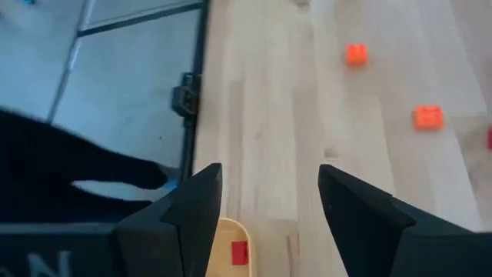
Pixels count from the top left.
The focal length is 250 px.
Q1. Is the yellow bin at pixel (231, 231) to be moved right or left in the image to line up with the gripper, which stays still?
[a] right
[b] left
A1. a

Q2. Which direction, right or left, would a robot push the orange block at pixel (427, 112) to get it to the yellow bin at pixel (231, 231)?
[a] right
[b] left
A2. b

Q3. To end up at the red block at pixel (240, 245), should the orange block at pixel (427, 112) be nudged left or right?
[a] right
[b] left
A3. b

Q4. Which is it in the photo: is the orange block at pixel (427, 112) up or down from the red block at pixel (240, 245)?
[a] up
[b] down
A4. a

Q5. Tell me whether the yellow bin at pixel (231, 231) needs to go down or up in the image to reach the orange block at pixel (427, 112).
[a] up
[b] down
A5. a

